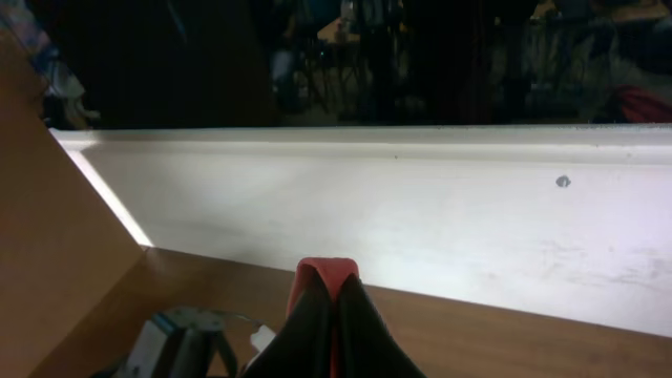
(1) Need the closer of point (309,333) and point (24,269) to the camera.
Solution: Point (309,333).
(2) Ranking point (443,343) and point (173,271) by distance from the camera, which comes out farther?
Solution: Point (173,271).
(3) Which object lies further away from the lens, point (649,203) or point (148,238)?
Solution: Point (148,238).
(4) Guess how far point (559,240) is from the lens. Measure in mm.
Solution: About 548 mm.
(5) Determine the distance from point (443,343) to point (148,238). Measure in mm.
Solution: About 888 mm.
